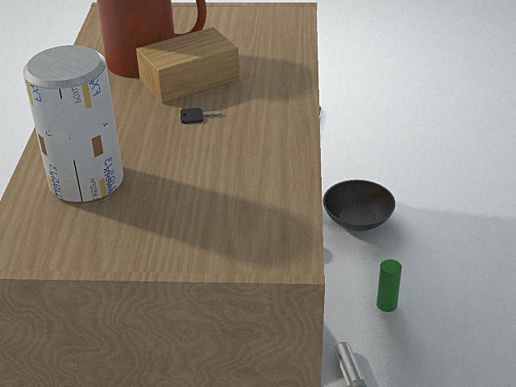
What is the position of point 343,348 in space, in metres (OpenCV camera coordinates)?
(0.100, 0.180, 0.943)

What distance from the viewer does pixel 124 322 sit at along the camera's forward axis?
2.152ft

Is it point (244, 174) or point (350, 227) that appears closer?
point (244, 174)

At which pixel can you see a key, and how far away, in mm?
(196, 115), 802 mm

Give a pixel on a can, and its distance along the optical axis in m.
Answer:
(74, 122), 0.648 m

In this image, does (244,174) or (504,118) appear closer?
(244,174)

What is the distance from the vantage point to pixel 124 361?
0.69m

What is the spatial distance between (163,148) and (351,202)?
470 millimetres

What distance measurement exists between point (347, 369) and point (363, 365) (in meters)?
0.04

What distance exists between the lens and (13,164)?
50.36 inches

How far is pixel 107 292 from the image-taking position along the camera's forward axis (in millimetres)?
635

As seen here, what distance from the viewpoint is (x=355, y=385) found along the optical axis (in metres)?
0.90

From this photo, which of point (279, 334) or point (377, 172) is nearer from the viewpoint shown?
point (279, 334)

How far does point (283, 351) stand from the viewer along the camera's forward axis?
66.9cm

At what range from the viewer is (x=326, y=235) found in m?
1.13

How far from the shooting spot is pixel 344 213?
3.807 ft

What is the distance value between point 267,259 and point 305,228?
4.9 centimetres

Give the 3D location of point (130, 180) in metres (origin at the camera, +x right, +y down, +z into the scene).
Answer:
(-0.115, -0.012, 0.728)

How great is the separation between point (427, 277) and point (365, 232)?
116 millimetres
